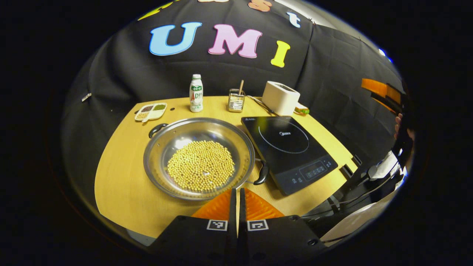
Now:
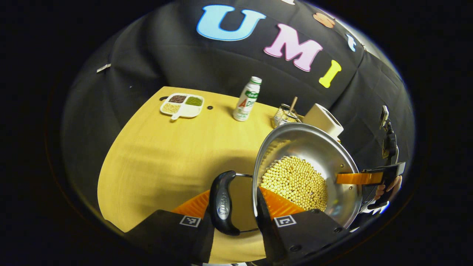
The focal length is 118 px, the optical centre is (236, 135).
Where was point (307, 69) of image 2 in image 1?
[254, 56]
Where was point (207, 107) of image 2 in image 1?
[170, 109]
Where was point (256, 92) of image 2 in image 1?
[199, 85]
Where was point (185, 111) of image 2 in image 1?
[152, 115]
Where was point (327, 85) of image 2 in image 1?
[282, 65]
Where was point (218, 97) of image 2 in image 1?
[179, 100]
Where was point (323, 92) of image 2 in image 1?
[281, 72]
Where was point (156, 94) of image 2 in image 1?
[131, 110]
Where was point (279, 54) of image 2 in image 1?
[222, 50]
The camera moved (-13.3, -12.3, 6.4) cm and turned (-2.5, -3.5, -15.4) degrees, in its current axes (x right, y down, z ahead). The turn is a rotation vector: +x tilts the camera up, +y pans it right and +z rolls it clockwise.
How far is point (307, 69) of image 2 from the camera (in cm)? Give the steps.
Same point in image 1: (254, 56)
Lens distortion: too large to triangulate
Depth ≈ 57.6 cm
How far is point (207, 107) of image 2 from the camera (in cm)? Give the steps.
Same point in image 1: (170, 109)
Lens distortion: too large to triangulate
Depth ≈ 48.4 cm
